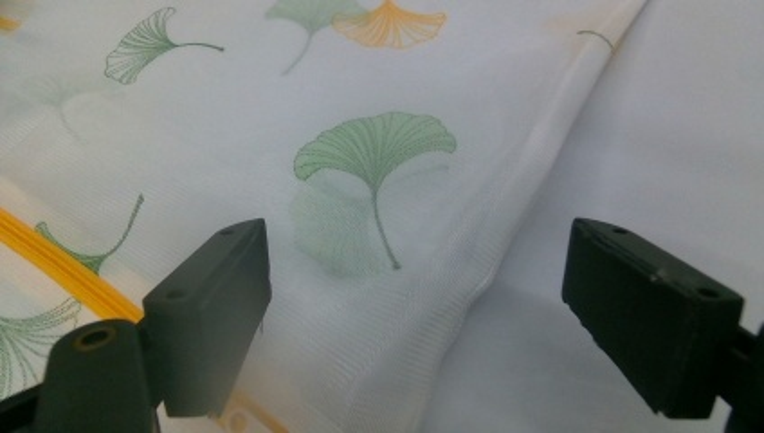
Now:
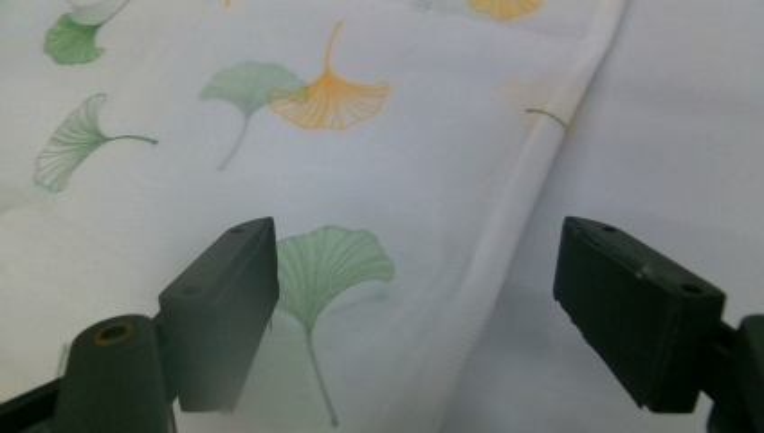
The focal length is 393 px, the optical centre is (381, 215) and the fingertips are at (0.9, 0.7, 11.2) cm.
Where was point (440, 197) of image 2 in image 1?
[497, 96]
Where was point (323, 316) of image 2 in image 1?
[389, 182]
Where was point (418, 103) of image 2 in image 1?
[474, 29]
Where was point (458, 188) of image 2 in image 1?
[513, 90]
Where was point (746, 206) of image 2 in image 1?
out of view
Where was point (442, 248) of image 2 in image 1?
[501, 130]
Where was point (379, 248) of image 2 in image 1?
[442, 127]
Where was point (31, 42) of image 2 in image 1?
out of view
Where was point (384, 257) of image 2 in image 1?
[447, 134]
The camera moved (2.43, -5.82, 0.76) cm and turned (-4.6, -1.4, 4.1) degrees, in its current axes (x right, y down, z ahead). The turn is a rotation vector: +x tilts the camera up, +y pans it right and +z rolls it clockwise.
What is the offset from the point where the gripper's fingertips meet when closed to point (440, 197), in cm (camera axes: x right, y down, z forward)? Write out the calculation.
Same point in image 1: (497, 96)
Lens distortion: small
With the camera's turn undone = (497, 96) rotated by (4.6, 1.4, -4.1) degrees = (501, 51)
Disparity in y = 51 - 197 = -146 px
Pixels from centre = 51 - 215 = -164 px
Depth = (focal length · move down - pixels from centre · move ahead) / disparity = (393 · (-5.82) - (-164) · 0.76) / (-146) = (-2287.26 - (-124.64)) / (-146) = -2162.62 / (-146) = 14.8 cm
Right of the camera = (x - centre x) · depth / focal length = (440 - 381) · 14.8 / 393 = 2.2 cm
Down from the camera = (y - centre y) · depth / focal length = (197 - 215) · 14.8 / 393 = -0.7 cm
From the fingertips = (right, down, depth) - fingertips = (2.2, -0.7, 14.8) - (0.9, 0.7, 11.2) = (1.3, -1.4, 3.6) cm
If I closed now, would that point be between the fingertips? no
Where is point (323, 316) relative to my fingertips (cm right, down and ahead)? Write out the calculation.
Same point in image 1: (389, 182)
Lens distortion: small
With the camera's turn undone = (389, 182) rotated by (4.6, 1.4, -4.1) degrees = (395, 149)
Disparity in y = 149 - 316 = -167 px
Pixels from centre = 149 - 215 = -66 px
Depth = (focal length · move down - pixels from centre · move ahead) / disparity = (393 · (-5.82) - (-66) · 0.76) / (-167) = (-2287.26 - (-50.16)) / (-167) = -2237.1 / (-167) = 13.4 cm
Right of the camera = (x - centre x) · depth / focal length = (323 - 381) · 13.4 / 393 = -2.0 cm
Down from the camera = (y - centre y) · depth / focal length = (316 - 215) · 13.4 / 393 = 3.4 cm
From the fingertips = (right, down, depth) - fingertips = (-2.0, 3.4, 13.4) - (0.9, 0.7, 11.2) = (-2.9, 2.7, 2.2) cm
If I closed now, would that point be between the fingertips? no
